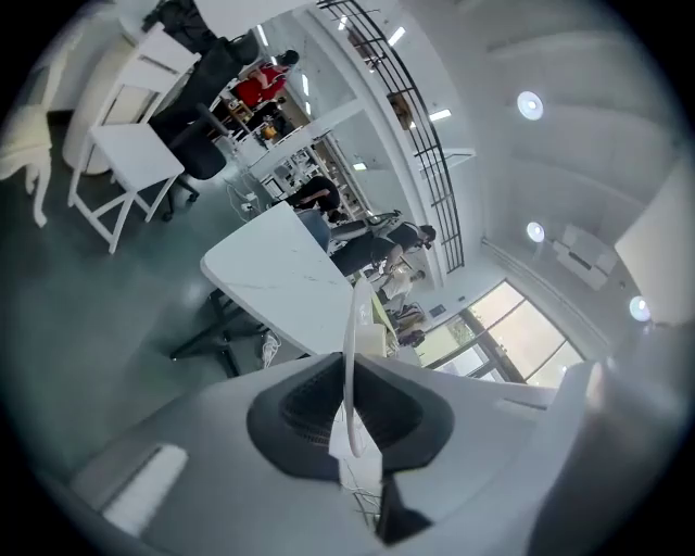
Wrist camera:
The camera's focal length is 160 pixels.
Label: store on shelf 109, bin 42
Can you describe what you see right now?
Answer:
I see a tilted, fisheye view of a bright, high-ceilinged workspace with a white table, chairs, several people in the background and part of a gripper up close.
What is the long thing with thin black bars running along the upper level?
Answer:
It is a railing.
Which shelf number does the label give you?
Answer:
Shelf 109.
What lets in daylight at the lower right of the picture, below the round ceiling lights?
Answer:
Large windows.
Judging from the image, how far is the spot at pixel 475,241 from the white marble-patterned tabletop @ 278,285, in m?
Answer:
approx 6.3m
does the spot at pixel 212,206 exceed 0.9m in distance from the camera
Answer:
yes
